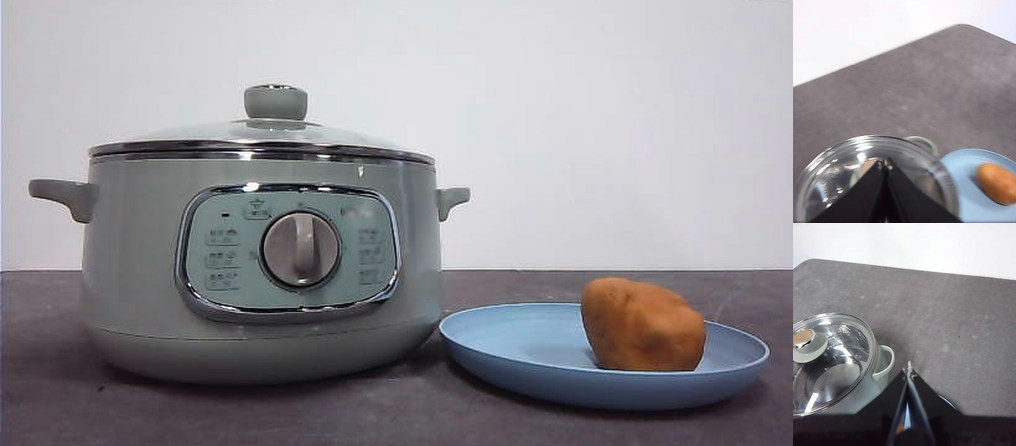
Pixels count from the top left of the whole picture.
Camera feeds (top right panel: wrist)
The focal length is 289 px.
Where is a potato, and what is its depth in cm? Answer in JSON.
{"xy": [1001, 183], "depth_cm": 53.4}
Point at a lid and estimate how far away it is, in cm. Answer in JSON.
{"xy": [829, 176], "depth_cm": 46.7}
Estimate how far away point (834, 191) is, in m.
0.459
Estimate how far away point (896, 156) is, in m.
0.502
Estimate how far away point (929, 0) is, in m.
1.045
